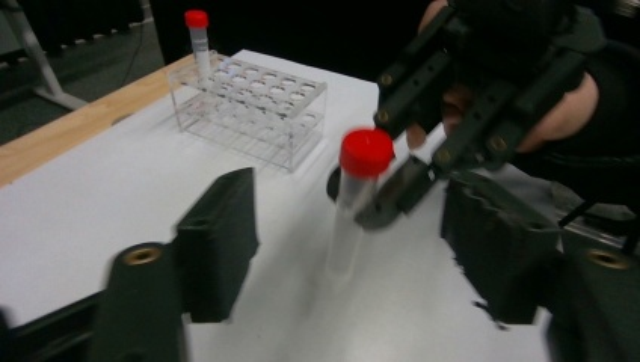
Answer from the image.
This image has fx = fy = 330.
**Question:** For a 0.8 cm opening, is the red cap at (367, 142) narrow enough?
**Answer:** no

